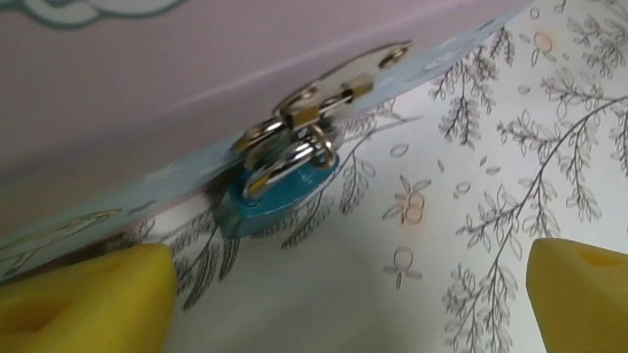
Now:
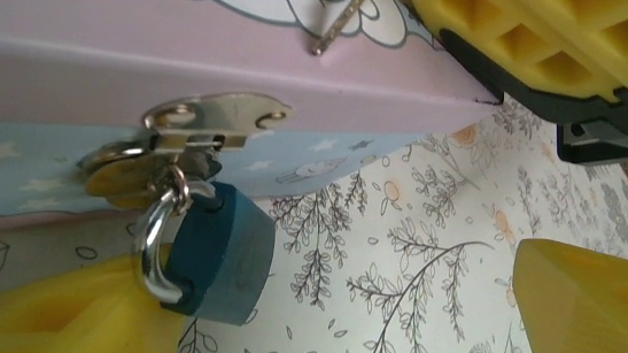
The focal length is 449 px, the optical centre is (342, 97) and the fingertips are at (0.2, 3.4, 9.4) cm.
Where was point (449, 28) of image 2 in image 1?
out of view
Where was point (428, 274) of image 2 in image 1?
[592, 122]
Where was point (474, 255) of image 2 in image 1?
out of view
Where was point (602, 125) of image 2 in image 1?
out of view
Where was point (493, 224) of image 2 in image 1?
out of view
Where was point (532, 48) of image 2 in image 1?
out of view
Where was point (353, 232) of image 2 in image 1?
[500, 82]
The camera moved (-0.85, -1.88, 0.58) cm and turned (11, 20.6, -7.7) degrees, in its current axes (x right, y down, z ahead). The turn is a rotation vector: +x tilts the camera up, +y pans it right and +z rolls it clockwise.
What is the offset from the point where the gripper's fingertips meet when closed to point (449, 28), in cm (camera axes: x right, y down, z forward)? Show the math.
Match in image 1: out of view, so can't triangulate
Estimated depth ≈ 9.6 cm
Right of the camera = (x − centre x) × depth / focal length = (449 − 342) × 9.6 / 449 = 2.3 cm
Down from the camera = (y − centre y) × depth / focal length = (28 − 97) × 9.6 / 449 = -1.5 cm
From the fingertips = (right, down, depth) − fingertips = (2.3, -1.5, 9.6) − (0.2, 3.4, 9.4) = (2.1, -4.9, 0.2) cm
Between the fingers? no
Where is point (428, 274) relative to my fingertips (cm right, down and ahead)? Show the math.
Match in image 1: (592, 122)
Lens distortion: small
Corrected for the turn = (592, 122) rotated by (-11, -20.6, 7.7) degrees = (403, 223)
Shift in y = 223 − 274 = -51 px
Pixels from centre = 223 − 97 = 126 px
Depth = (focal length × move down − pixels from centre × move ahead) / shift = (449 × (-1.88) − 126 × 0.58) / (-51) = (-844.12 − 73.08) / (-51) = -917.2 / (-51) = 18.0 cm
Right of the camera = (x − centre x) × depth / focal length = (428 − 342) × 18.0 / 449 = 3.4 cm
Down from the camera = (y − centre y) × depth / focal length = (274 − 97) × 18.0 / 449 = 7.1 cm
From the fingertips = (right, down, depth) − fingertips = (3.4, 7.1, 18.0) − (0.2, 3.4, 9.4) = (3.2, 3.7, 8.6) cm
Between the fingers? no
